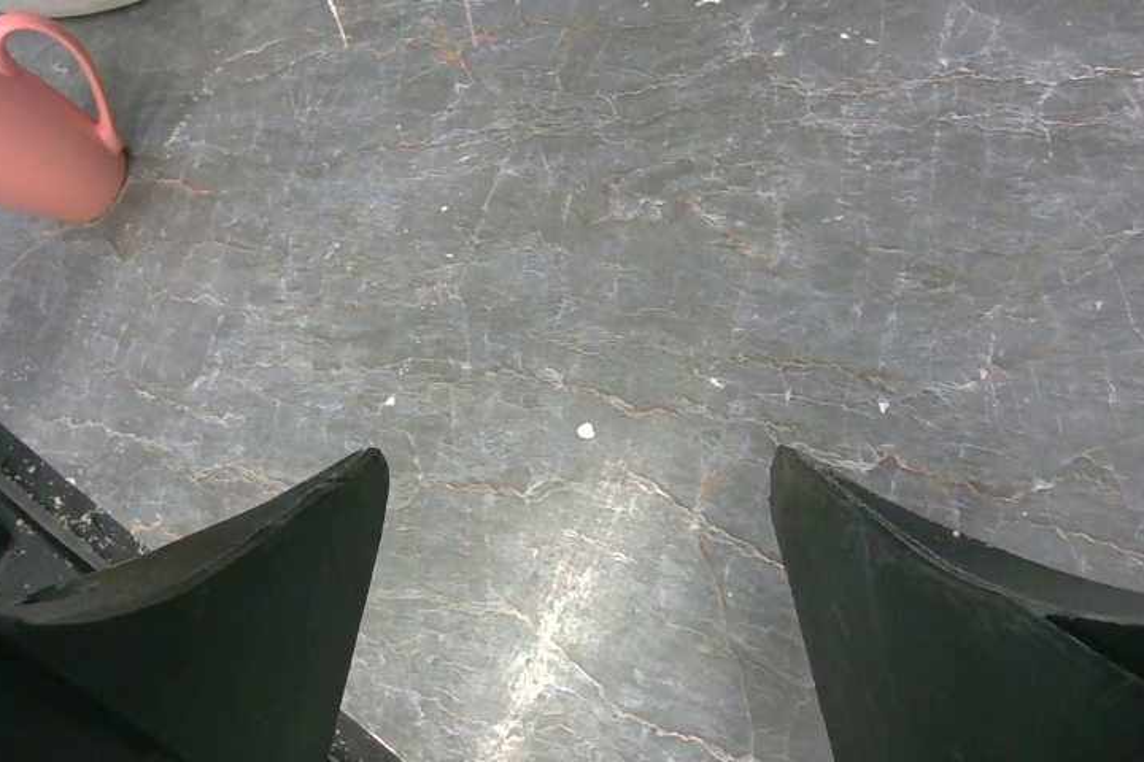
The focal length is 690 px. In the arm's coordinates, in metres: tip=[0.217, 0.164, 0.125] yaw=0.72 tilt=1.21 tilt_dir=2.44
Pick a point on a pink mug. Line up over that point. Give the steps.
Pink mug: pixel (13, 146)
Where the gripper would land: (695, 516)
Error right in the picture ≈ -0.350 m
Error up in the picture ≈ 0.206 m
Picture right, in the arm's axes = (cos(yaw), sin(yaw)) = (cos(0.72), sin(0.72)) = (0.752, 0.659)
Picture up, in the arm's axes = (-sin(yaw), cos(yaw)) = (-0.659, 0.752)
Move = error right · picture right + error up · picture up = -0.350 · (0.752, 0.659) + 0.206 · (-0.659, 0.752) = (-0.399, -0.076) m
Goal = tip + move = (0.217, 0.164) + (-0.399, -0.076) = (-0.182, 0.088) m
Length of the move = √((-0.399)² + (-0.076)²) = 0.406 m
Lined up already (within 0.02 m)? 0.406 ≥ 0.02, so no
